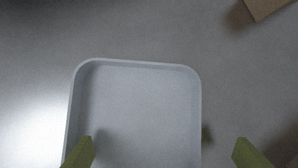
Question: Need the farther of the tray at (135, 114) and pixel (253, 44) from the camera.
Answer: pixel (253, 44)

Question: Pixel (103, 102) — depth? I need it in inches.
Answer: 4.3 inches

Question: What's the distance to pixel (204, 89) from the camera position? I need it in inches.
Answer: 4.8 inches

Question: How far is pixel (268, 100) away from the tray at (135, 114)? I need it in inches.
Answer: 5.2 inches

